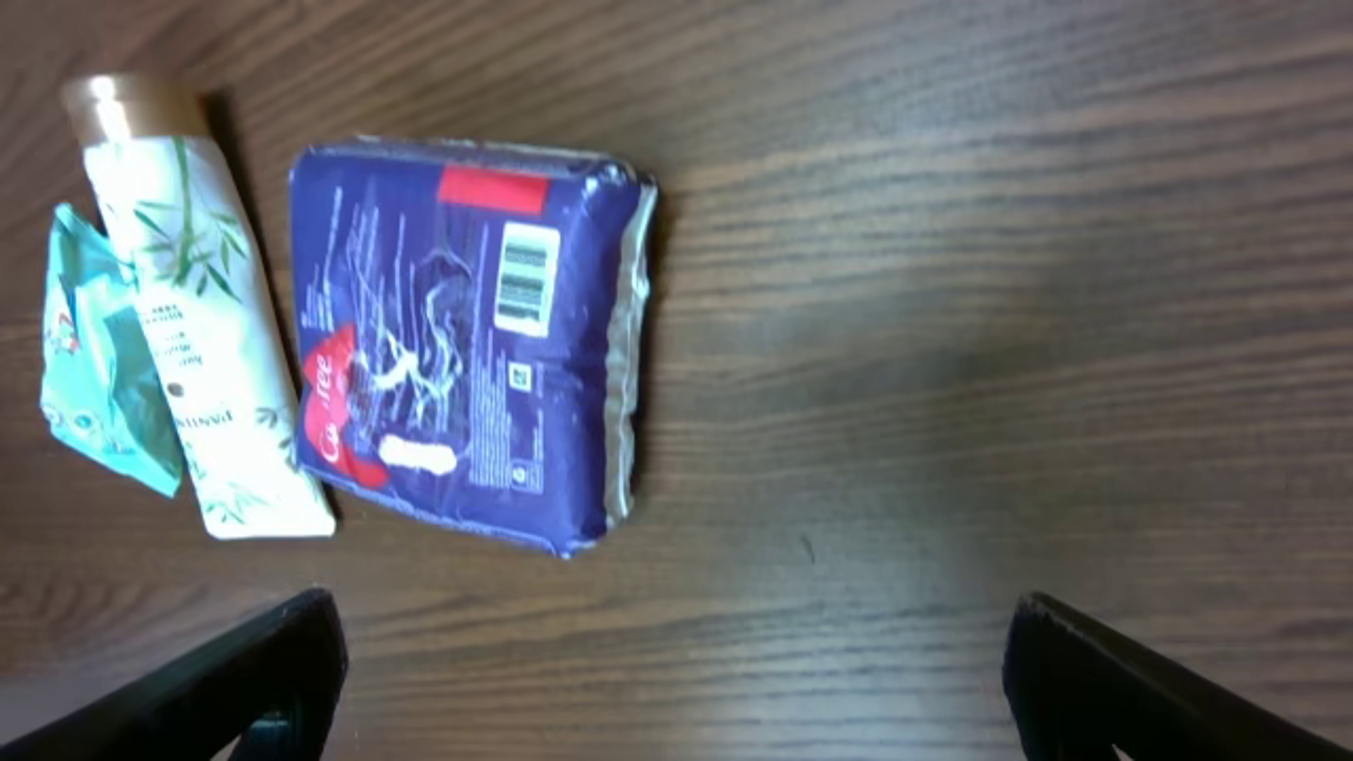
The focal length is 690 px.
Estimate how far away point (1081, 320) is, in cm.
21.4
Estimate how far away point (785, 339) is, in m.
0.247
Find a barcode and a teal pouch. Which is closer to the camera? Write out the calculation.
Barcode: pixel (529, 263), depth ≈ 21.2 cm
Teal pouch: pixel (106, 409), depth ≈ 32.7 cm
Comparison: 21.2 < 32.7
Answer: barcode
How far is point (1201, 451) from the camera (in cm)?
20.9
